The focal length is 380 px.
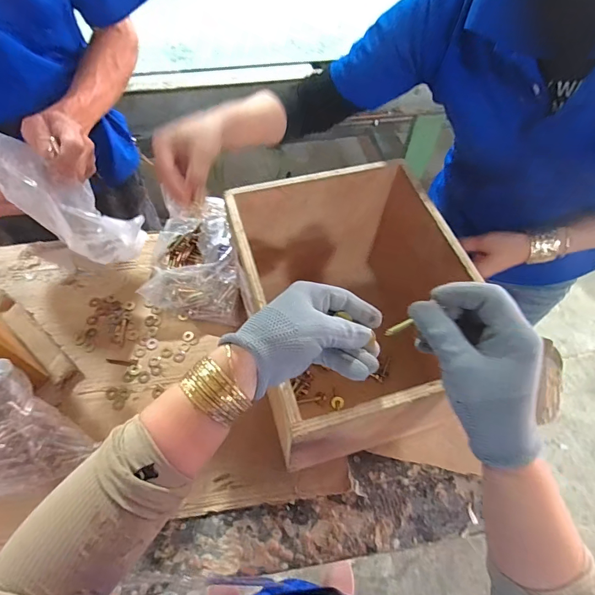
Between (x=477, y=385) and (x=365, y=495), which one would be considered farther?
(x=365, y=495)

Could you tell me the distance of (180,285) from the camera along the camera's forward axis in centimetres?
68.5

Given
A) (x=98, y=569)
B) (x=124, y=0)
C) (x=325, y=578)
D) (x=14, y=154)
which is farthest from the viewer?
(x=325, y=578)

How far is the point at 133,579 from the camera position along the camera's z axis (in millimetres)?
483

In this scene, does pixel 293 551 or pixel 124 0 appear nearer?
pixel 293 551

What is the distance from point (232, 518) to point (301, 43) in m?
1.666

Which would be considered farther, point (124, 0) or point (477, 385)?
point (124, 0)

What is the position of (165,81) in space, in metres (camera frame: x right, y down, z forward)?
(-0.457, -0.749, 1.328)

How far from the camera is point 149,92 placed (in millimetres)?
1287

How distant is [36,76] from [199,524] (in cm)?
69.9

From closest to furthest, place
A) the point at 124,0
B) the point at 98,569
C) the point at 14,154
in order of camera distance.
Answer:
the point at 98,569 → the point at 14,154 → the point at 124,0

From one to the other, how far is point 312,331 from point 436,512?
40.6cm

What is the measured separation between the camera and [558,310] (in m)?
1.760

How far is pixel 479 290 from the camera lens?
0.270m

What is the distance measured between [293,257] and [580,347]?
5.235ft

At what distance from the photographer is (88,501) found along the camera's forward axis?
0.845 feet

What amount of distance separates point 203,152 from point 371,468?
49.1 cm

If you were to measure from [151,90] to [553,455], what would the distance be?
1872mm

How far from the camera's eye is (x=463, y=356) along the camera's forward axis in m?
0.271

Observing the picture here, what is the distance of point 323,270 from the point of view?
694 millimetres

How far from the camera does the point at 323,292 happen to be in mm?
332

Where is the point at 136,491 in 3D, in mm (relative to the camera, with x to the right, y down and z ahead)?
(-109, 131, 259)

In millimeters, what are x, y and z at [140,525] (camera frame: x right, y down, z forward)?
(-108, 158, 264)
